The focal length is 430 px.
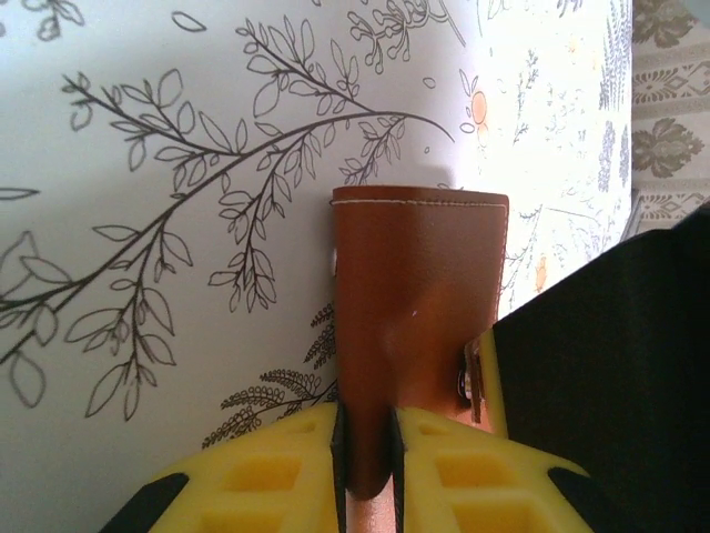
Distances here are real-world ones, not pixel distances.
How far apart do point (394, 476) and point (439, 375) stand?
1.11 inches

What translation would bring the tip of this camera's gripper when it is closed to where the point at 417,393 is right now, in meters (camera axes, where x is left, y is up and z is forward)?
(-0.012, 0.004, 0.010)

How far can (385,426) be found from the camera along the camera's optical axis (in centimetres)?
9.6

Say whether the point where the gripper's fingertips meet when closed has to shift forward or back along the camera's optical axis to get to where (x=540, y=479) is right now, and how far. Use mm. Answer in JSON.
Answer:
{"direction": "back", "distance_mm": 33}

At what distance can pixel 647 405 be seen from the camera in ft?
0.21

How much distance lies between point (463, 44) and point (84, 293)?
0.14 meters

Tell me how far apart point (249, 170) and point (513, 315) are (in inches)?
2.35

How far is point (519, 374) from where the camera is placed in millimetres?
87

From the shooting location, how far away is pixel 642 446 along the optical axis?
0.07 meters

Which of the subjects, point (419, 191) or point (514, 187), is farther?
point (514, 187)

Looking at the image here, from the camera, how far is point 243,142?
0.08 metres

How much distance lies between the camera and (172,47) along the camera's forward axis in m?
0.07

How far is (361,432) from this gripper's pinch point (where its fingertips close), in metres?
0.002

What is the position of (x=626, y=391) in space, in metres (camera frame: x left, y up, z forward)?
(-0.042, -0.020, 0.068)

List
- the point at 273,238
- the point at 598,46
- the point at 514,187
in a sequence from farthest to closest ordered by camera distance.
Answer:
the point at 598,46
the point at 514,187
the point at 273,238

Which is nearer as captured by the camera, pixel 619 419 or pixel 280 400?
pixel 619 419

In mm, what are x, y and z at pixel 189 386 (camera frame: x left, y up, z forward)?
(29, -20, 74)

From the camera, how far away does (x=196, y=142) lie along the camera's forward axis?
0.07m

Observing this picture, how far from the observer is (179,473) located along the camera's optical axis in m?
0.06

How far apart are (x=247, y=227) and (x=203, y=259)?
0.036ft

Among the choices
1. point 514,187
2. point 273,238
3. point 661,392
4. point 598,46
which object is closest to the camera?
point 661,392

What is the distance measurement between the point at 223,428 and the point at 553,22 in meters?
0.24

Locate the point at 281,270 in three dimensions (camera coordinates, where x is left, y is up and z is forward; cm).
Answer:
(1.6, -0.1, 8.8)

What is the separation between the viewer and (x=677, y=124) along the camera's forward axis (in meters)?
0.47

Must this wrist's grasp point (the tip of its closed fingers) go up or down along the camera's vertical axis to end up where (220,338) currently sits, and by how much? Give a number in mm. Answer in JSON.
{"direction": "up", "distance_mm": 22}
